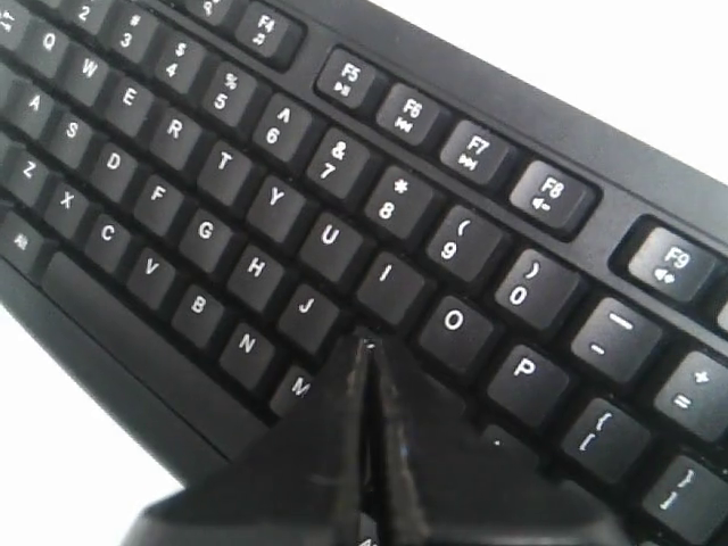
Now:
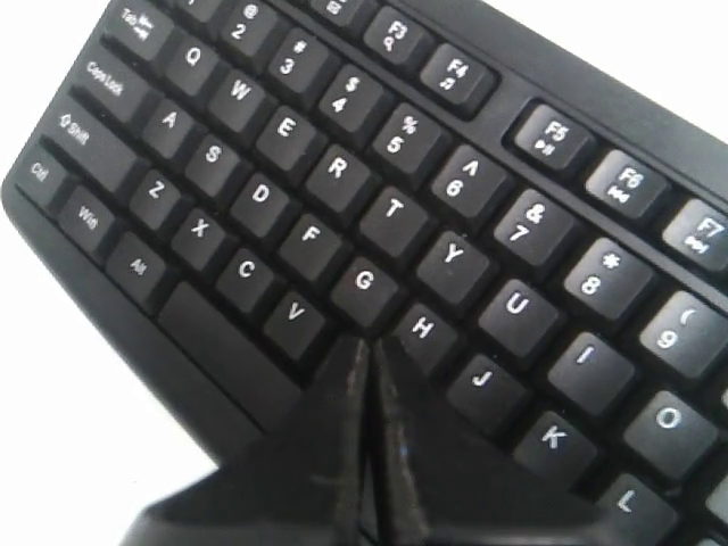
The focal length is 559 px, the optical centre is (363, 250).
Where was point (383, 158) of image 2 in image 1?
[213, 117]
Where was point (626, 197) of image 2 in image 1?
[411, 130]
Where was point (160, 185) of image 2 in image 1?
[32, 165]
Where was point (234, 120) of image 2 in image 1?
[87, 96]
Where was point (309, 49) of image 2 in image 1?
[143, 23]
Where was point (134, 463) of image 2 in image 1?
[48, 424]
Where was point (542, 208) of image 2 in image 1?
[345, 148]
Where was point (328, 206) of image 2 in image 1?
[170, 167]
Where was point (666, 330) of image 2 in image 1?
[450, 247]
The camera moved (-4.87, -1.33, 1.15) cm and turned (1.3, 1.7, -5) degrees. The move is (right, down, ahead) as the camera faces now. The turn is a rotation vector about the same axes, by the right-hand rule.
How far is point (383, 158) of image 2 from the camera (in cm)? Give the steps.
Same point in image 1: (213, 117)
Lens distortion: small
Without the rotation = (213, 117) rotated by (-1.3, -1.7, 5) degrees = (208, 116)
Disparity in x = 208 − 383 = -175 px
Pixels from centre = 208 − 363 = -155 px
Depth = (focal length × move right − pixels from centre × move ahead) / disparity = (559 × (-4.87) − (-155) × 1.15) / (-175) = (-2722.33 − (-178.25)) / (-175) = -2544.08 / (-175) = 14.5 cm
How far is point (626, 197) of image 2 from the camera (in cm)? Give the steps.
Same point in image 1: (411, 130)
Lens distortion: small
Without the rotation = (411, 130) rotated by (-1.3, -1.7, 5) degrees = (404, 147)
Disparity in x = 404 − 626 = -222 px
Pixels from centre = 404 − 363 = 41 px
Depth = (focal length × move right − pixels from centre × move ahead) / disparity = (559 × (-4.87) − 41 × 1.15) / (-222) = (-2722.33 − 47.15) / (-222) = -2769.48 / (-222) = 12.5 cm
